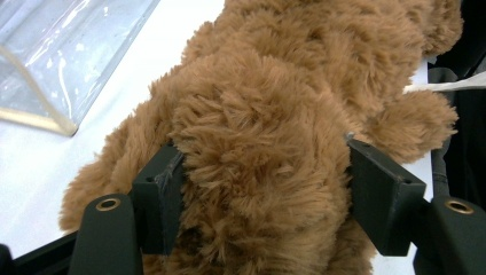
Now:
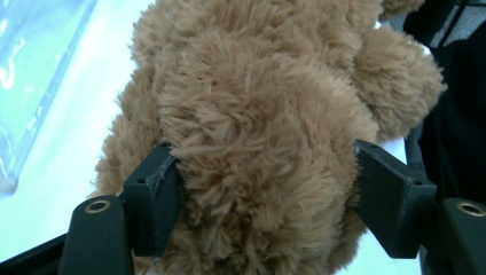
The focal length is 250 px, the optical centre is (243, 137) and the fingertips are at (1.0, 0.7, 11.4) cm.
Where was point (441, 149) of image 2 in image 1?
[467, 166]
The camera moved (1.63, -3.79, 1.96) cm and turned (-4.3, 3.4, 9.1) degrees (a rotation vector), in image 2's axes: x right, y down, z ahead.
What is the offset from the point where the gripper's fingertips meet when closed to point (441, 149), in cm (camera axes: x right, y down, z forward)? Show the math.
Match in image 1: (467, 166)
Lens distortion: small
Corrected for the turn = (467, 166) rotated by (4.3, -3.4, -9.1) degrees = (442, 113)
Disparity in y = 113 − 149 = -36 px
Pixels from centre = 113 − 137 = -24 px
Depth = (focal length × move down − pixels from centre × move ahead) / disparity = (250 × (-3.79) − (-24) × 1.96) / (-36) = (-947.5 − (-47.04)) / (-36) = -900.46 / (-36) = 25.0 cm
Right of the camera ≈ 20.1 cm
Down from the camera ≈ 1.2 cm
Offset = (right, down, depth) − fingertips = (20.1, 1.2, 25.0) − (1.0, 0.7, 11.4) = (19.1, 0.5, 13.6) cm
Is that point where the fingertips would close? no
